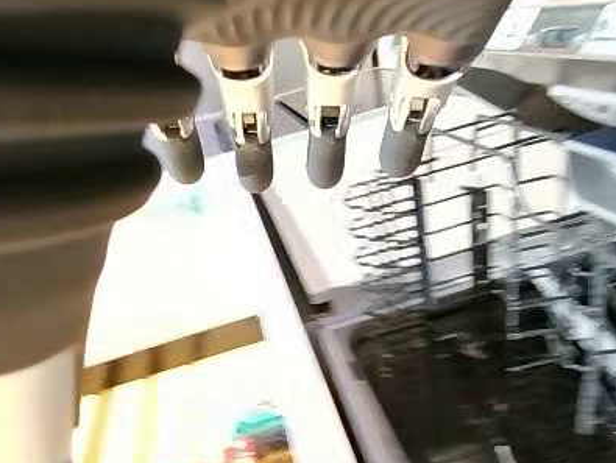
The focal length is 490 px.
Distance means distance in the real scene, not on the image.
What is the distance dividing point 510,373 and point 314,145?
42.2 centimetres

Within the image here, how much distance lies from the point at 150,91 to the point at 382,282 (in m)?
0.60

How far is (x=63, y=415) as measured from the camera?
89mm

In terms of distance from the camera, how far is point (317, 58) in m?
0.12

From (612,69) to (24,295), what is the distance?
29.8 centimetres

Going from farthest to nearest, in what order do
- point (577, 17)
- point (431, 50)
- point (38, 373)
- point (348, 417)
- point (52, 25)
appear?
1. point (348, 417)
2. point (577, 17)
3. point (431, 50)
4. point (38, 373)
5. point (52, 25)

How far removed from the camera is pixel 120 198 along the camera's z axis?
65 millimetres

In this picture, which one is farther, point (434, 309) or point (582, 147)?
point (434, 309)

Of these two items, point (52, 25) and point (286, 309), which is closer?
point (52, 25)

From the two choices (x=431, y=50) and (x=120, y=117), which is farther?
(x=431, y=50)

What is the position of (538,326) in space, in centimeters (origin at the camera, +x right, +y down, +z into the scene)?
(24.4, 10.3, 54.9)

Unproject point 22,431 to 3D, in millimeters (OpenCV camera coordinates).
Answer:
(-50, 35, 80)

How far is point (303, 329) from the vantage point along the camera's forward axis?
57.4 cm

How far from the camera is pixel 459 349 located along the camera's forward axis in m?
0.54

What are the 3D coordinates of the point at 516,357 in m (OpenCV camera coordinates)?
(0.212, 0.131, 0.519)

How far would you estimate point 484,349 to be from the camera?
0.54 metres

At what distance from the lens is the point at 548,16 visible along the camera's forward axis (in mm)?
312

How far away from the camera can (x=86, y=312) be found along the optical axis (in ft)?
0.25

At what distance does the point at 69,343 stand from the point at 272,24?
0.190ft

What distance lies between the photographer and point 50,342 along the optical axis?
70 millimetres

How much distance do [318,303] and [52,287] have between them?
0.57 m

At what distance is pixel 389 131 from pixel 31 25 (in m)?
0.12

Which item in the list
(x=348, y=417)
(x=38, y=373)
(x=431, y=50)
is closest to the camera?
(x=38, y=373)
